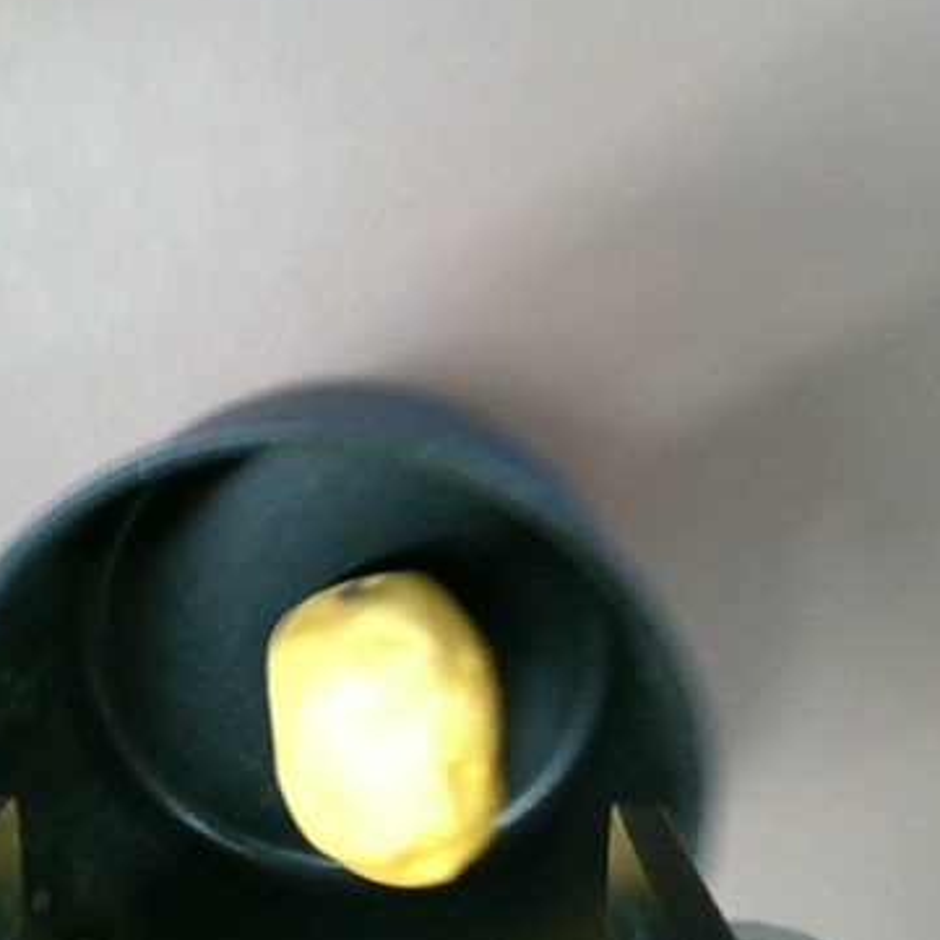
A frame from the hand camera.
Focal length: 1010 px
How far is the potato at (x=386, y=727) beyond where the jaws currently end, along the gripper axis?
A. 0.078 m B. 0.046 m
A. 0.078 m
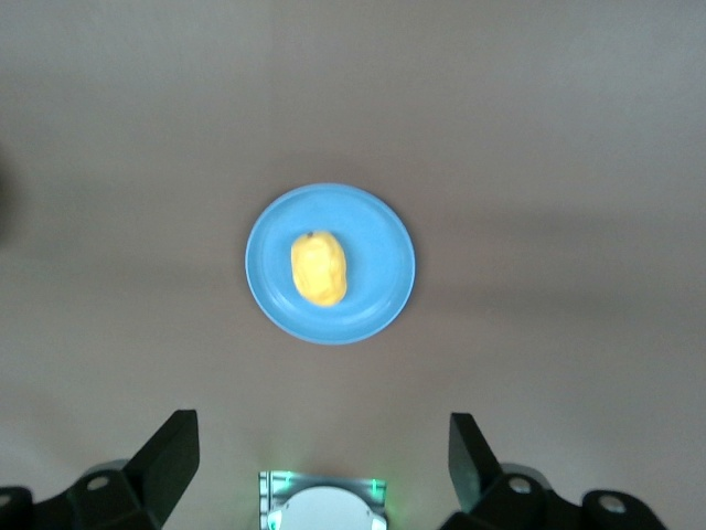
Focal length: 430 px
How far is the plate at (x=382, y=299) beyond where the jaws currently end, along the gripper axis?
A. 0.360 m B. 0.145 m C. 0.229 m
A. 0.360 m
